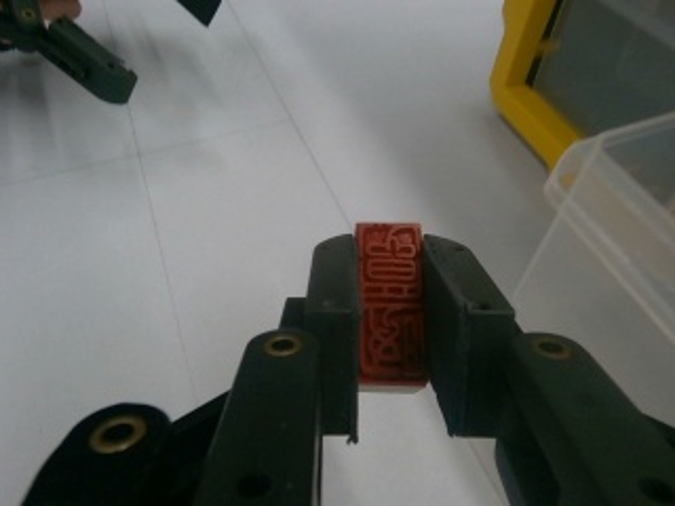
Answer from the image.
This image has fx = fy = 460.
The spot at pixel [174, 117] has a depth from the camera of twenty-eight centimetres.
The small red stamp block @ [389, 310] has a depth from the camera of nine centimetres.
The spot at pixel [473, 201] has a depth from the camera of twenty-five centimetres.
